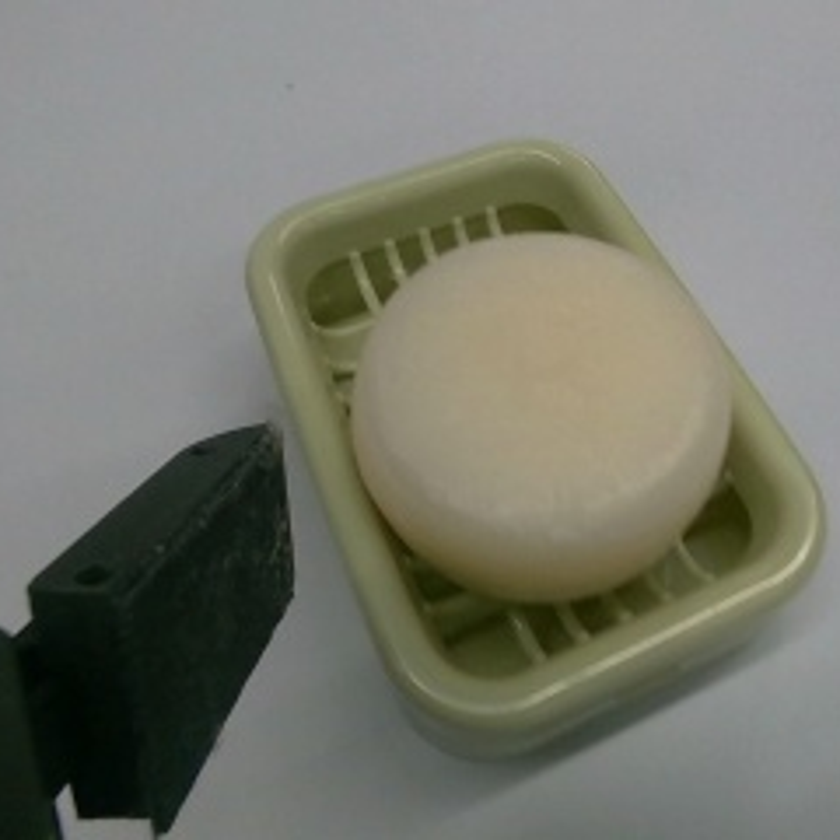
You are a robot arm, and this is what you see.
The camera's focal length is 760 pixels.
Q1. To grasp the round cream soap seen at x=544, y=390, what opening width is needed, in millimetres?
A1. Just about 63 millimetres.

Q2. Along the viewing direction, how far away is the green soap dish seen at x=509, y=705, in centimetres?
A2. The green soap dish seen at x=509, y=705 sits about 12.0 centimetres away.

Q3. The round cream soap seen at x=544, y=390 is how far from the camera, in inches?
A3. Around 4.8 inches.

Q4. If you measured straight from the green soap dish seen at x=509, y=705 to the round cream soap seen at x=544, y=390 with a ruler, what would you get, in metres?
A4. Best guess: 0.050 metres.

